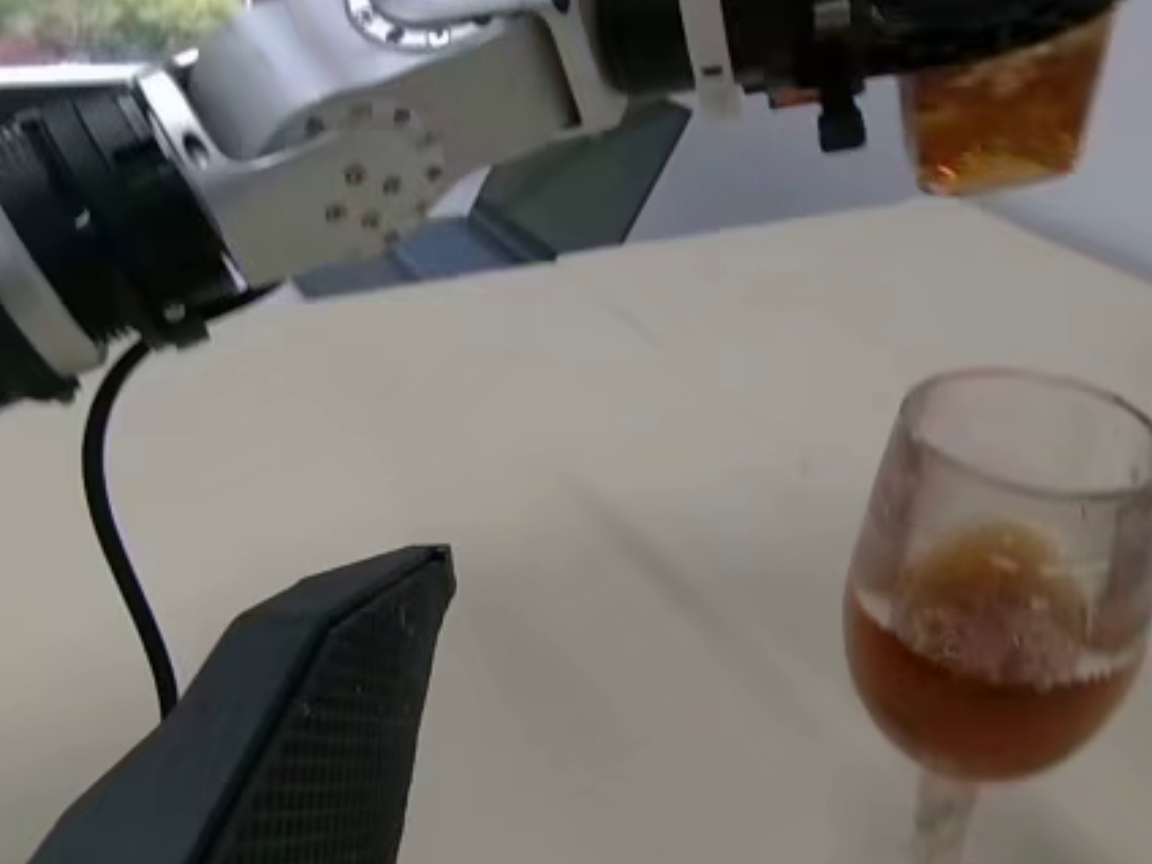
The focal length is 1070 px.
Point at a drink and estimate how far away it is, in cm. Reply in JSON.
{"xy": [976, 667], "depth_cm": 21.7}
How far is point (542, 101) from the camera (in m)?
0.281
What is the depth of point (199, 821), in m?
0.060
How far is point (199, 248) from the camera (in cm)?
26.7
